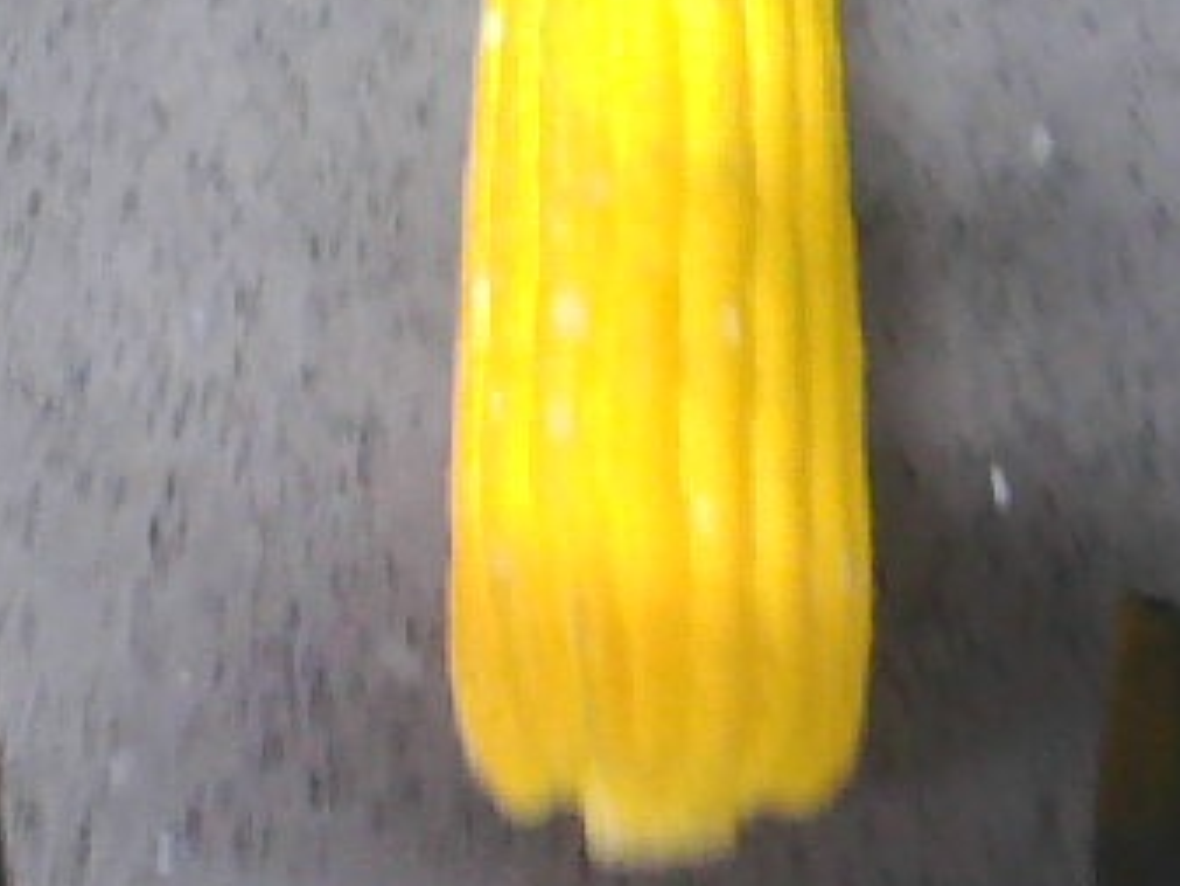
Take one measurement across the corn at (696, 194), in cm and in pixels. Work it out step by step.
True size ≈ 4.8 cm
Edges: (467, 194), (849, 194)
Size in pixels = 849 - 467 = 382 px
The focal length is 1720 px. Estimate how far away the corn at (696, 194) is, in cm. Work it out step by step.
Distance from the camera = focal length × true size / size in pixels = 1720 × 4.8 / 382 = 21.6 cm
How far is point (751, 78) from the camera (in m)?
0.210
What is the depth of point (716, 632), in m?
0.192
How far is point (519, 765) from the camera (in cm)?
20.2
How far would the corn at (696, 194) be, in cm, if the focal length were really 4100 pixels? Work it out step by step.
Distance from the camera = focal length × true size / size in pixels = 4100 × 4.8 / 382 = 51.5 cm
